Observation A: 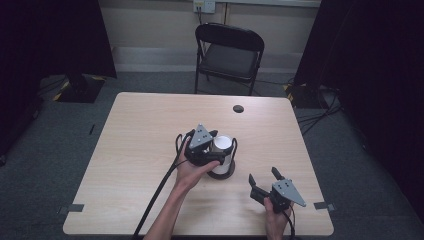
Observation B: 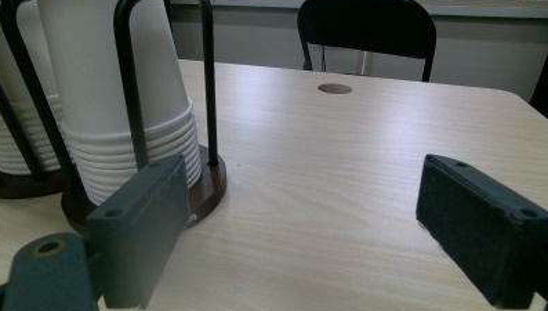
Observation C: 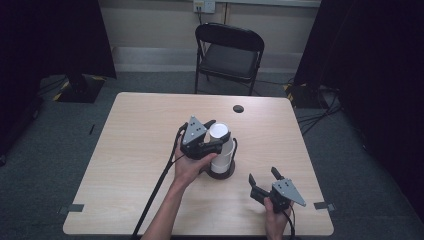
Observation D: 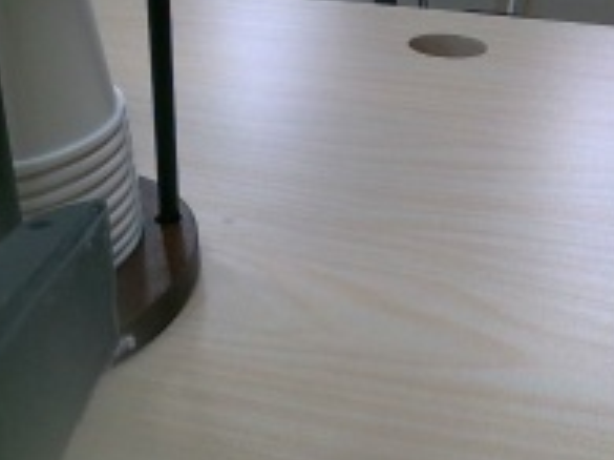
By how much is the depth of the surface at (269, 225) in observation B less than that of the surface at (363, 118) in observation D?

13.9 cm

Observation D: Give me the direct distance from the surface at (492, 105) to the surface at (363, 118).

6.9 cm

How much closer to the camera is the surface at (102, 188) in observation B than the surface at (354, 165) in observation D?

11.1 cm

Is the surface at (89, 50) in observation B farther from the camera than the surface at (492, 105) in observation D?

No

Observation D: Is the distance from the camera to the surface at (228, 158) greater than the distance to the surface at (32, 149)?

Yes

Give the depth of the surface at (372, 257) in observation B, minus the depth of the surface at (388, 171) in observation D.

-11.5 cm

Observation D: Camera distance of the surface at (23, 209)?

17.1 cm

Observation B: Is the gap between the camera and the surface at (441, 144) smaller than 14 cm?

No

